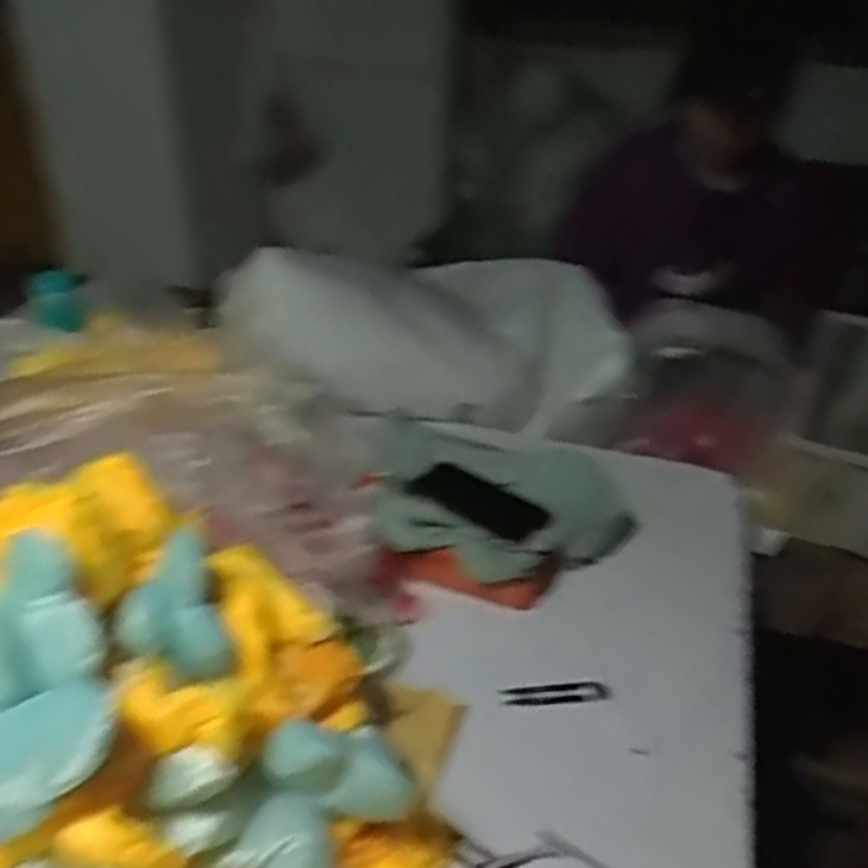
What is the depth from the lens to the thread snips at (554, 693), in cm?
83.2
